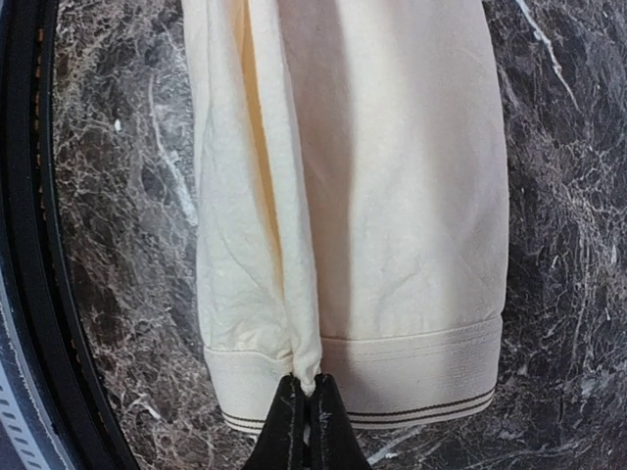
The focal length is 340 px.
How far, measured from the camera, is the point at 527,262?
116 mm

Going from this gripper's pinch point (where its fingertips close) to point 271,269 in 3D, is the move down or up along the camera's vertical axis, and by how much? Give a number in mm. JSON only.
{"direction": "up", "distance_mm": 42}

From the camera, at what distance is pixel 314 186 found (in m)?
0.104

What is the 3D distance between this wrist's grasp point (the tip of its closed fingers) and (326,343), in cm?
2.1

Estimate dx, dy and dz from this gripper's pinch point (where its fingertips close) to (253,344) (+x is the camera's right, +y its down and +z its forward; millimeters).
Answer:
(-16, -19, 2)

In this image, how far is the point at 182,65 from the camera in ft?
0.389

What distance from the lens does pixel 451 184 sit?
100 millimetres

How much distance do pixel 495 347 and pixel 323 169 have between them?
0.088m

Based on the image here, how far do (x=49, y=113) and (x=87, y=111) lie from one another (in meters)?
0.028

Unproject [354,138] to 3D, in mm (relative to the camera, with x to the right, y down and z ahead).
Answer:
(15, -30, 101)

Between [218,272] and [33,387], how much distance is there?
16.3cm

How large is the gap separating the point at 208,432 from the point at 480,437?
0.128 meters

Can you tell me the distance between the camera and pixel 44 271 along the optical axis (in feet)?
0.438

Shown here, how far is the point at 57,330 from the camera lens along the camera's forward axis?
5.34 inches

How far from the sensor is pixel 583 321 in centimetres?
11.5

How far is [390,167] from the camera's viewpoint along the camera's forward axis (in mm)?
99

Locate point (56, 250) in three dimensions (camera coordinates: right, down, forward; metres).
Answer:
(-0.119, 0.007, 0.131)

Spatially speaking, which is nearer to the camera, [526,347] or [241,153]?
[241,153]

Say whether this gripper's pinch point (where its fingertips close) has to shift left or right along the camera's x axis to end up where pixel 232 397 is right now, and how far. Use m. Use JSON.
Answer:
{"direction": "left", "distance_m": 0.024}

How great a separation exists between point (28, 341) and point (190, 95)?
0.160 m

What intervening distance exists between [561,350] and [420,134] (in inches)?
4.71

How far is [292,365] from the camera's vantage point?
92 mm

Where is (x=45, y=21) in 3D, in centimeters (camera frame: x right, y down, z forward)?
(-14.5, -12.0, 12.1)

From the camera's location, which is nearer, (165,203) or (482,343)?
(482,343)

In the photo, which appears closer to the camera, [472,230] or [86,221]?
[472,230]
